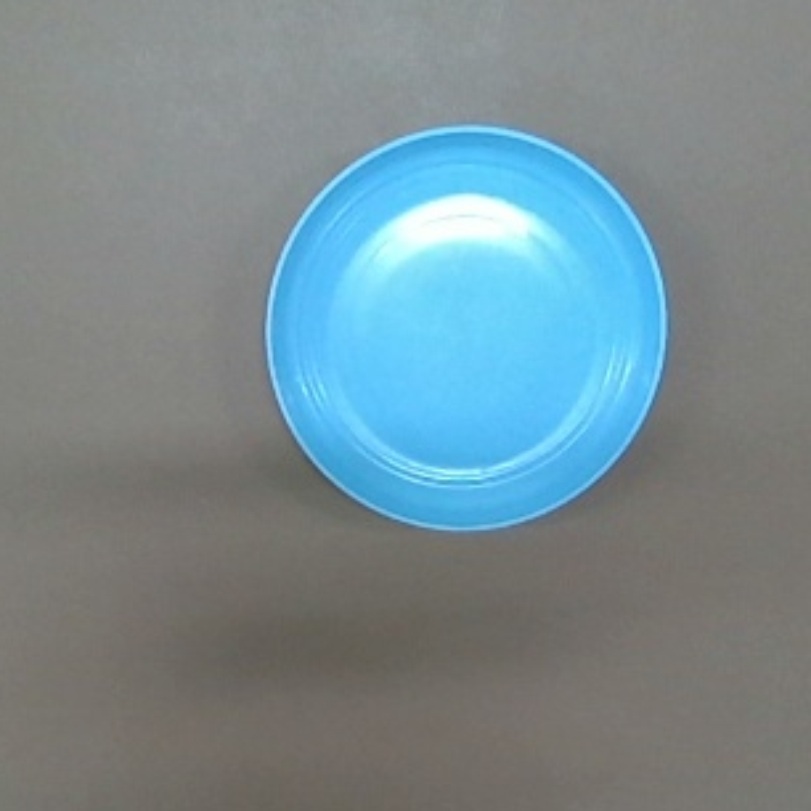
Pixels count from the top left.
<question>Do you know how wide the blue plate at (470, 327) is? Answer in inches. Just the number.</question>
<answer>7.8</answer>
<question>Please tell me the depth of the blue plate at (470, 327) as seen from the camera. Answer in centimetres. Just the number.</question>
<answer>52.3</answer>
